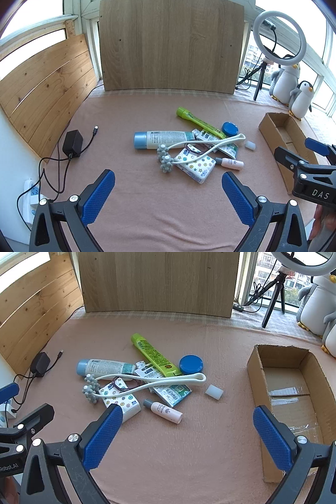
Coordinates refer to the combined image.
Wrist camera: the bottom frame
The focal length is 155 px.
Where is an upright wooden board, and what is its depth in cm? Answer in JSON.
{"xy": [159, 252], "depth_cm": 36.0}
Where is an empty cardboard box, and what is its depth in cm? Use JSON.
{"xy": [318, 372], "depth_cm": 25.2}
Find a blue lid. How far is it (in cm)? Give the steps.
Position in the image: (190, 363)
Edge pixels: (179, 366), (202, 362)
Size in the image = √((202 - 179)² + (366 - 362)²) = 23 px
True size ≈ 5.1 cm
Depth = focal length · true size / size in the image = 155 · 5.1 / 23 = 34.4 cm
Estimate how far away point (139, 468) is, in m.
0.191
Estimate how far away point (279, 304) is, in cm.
53.0
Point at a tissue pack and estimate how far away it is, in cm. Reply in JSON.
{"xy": [126, 402], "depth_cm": 24.0}
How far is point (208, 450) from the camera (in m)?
0.216
